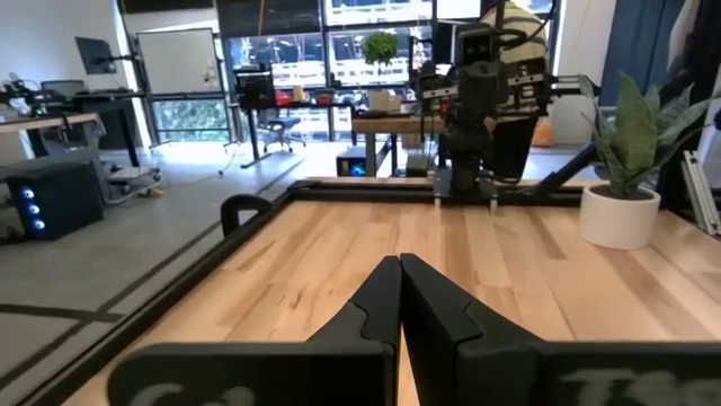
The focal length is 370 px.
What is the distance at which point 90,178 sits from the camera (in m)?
2.691

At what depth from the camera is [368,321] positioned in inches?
2.56

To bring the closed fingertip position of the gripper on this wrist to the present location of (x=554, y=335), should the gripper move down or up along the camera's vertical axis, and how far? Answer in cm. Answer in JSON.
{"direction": "down", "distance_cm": 10.8}

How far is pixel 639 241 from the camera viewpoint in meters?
0.536

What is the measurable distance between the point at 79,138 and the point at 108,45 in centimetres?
128.7

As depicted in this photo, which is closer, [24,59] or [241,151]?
[24,59]

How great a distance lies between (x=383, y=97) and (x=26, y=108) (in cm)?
235.8

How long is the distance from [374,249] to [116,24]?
465.1cm

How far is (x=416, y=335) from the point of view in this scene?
82mm

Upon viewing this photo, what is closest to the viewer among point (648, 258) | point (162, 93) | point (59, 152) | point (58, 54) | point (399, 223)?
point (648, 258)

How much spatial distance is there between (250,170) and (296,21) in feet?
5.574

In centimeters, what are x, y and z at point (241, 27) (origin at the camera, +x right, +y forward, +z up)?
(-133.4, 397.1, 196.2)

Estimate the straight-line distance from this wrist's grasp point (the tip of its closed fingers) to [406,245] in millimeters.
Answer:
483

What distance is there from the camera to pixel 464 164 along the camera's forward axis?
0.716 m

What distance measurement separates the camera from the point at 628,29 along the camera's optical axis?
349.0cm

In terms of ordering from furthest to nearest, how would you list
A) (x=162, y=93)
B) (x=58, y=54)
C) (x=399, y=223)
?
(x=162, y=93) → (x=58, y=54) → (x=399, y=223)

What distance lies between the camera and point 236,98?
12.374ft

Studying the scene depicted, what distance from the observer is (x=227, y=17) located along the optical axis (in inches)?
155.80

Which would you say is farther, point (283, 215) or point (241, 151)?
point (241, 151)

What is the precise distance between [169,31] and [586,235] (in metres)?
4.511

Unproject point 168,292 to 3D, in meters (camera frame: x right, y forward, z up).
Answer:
(-0.234, 0.434, -0.103)

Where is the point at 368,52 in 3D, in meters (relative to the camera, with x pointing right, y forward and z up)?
(0.031, 2.022, 0.857)

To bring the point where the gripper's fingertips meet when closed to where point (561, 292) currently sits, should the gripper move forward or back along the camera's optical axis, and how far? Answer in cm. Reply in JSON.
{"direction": "forward", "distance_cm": 32.7}

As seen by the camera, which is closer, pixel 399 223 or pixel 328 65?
pixel 399 223

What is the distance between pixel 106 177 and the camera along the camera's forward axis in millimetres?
3032

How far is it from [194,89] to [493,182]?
13.235 feet

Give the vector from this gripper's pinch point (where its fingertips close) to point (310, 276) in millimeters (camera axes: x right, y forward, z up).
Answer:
(-82, 383, -75)
